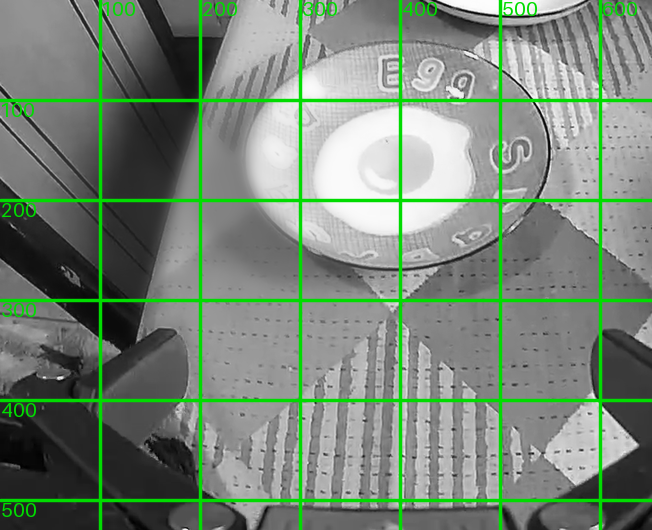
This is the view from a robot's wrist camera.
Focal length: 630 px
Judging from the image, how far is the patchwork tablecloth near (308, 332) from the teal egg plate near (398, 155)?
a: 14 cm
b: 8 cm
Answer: a
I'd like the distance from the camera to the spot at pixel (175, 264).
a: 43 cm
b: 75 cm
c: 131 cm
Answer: a
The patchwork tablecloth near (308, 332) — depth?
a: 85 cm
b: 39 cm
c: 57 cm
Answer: b
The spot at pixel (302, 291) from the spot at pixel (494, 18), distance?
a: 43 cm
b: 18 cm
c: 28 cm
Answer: c
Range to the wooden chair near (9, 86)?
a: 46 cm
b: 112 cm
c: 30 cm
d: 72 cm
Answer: a
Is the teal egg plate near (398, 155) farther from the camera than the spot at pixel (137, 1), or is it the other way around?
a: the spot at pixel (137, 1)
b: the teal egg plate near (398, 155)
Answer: a
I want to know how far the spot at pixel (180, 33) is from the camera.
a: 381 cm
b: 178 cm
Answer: b
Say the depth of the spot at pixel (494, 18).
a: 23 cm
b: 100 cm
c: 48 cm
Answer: c
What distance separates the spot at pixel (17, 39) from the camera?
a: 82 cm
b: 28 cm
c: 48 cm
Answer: c
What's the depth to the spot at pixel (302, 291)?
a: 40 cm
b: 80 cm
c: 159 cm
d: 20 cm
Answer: a
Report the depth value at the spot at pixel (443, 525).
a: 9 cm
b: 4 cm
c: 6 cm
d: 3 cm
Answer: c
